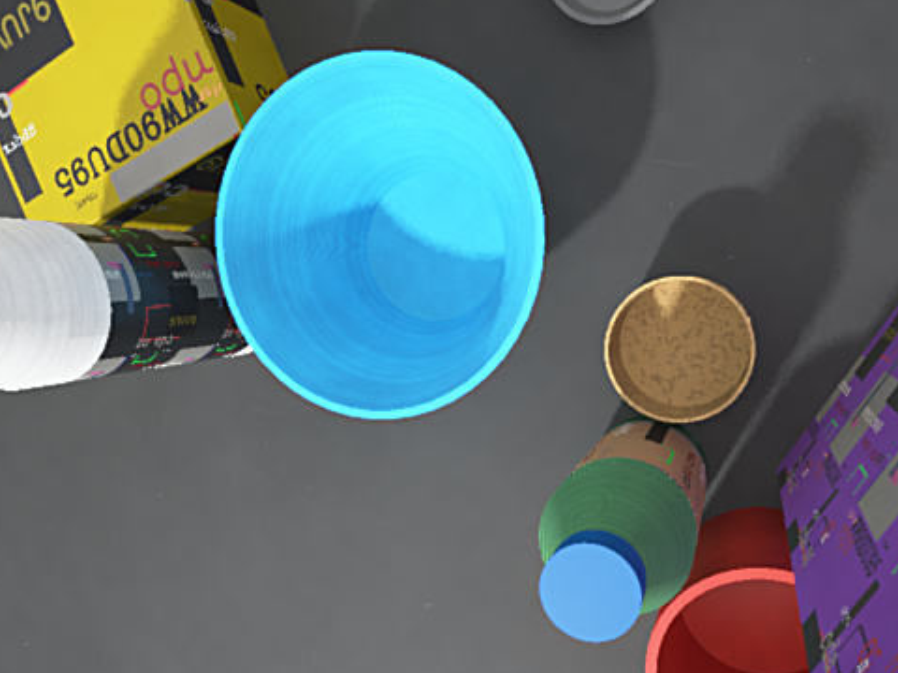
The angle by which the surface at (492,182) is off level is 64 degrees.
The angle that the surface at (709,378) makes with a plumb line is 90 degrees.
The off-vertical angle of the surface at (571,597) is 90 degrees.
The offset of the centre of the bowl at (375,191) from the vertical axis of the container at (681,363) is 5.0 inches.
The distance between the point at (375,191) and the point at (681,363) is 6.6 inches.
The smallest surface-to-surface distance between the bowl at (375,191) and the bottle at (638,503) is 2.0 inches.
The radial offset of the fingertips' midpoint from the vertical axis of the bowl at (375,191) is 6.1 inches.
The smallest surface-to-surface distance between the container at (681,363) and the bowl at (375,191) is 1.5 inches.
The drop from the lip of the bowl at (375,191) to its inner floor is 2.8 inches.
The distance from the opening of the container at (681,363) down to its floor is 1.3 inches.
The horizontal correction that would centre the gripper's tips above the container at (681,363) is 2.1 inches.
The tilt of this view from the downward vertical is 21 degrees.
